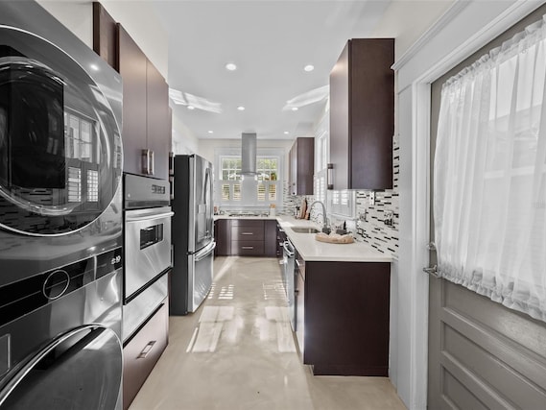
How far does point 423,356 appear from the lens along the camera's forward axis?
161 centimetres

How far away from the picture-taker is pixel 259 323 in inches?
105

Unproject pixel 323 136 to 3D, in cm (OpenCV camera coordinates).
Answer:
(78, -106, 417)

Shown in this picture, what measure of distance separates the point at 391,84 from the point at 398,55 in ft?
0.60

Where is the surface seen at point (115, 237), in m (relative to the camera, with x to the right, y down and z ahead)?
(-0.59, 0.12, 0.96)

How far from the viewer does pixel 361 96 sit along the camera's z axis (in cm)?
190

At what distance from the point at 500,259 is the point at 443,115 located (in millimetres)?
769

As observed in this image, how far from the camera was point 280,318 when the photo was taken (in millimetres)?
2798

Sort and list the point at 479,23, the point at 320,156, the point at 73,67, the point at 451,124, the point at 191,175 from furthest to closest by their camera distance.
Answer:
the point at 320,156, the point at 191,175, the point at 451,124, the point at 479,23, the point at 73,67

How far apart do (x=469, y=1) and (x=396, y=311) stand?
1706mm

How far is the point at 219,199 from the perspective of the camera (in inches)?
249

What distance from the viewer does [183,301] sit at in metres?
2.78

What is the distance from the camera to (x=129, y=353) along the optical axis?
1.44 m

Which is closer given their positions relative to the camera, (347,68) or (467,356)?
(467,356)

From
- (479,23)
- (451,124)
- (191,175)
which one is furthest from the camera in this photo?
(191,175)

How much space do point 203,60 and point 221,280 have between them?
2944 millimetres

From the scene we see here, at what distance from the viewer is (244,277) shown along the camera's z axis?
13.8 feet

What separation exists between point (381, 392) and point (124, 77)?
243 centimetres

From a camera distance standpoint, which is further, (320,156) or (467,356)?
(320,156)

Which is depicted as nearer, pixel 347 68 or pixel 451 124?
pixel 451 124

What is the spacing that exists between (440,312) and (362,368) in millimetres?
753

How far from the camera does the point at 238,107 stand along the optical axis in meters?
4.14

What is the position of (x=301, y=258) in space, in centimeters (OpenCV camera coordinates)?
(22, 42, 206)
